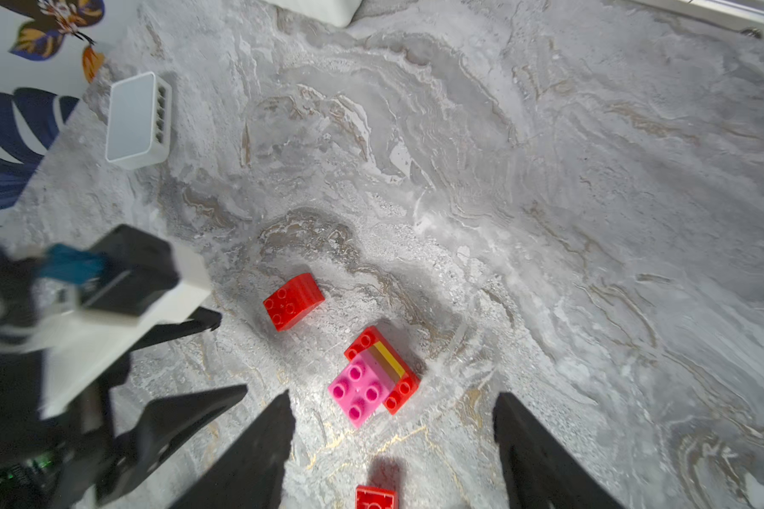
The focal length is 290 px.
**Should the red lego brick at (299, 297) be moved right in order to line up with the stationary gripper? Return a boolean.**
true

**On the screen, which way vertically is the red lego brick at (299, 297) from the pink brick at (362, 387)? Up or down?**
up

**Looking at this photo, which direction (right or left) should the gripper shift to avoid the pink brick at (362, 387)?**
right

